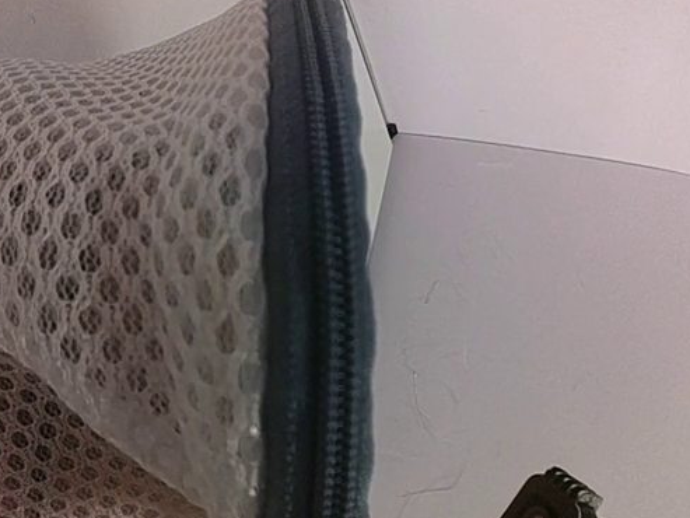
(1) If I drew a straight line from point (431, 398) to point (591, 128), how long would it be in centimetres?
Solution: It comes to 53.7 cm.
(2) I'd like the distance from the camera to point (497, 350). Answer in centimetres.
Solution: Maybe 74.4 cm.
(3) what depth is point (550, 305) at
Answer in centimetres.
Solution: Estimated at 74.4 cm.
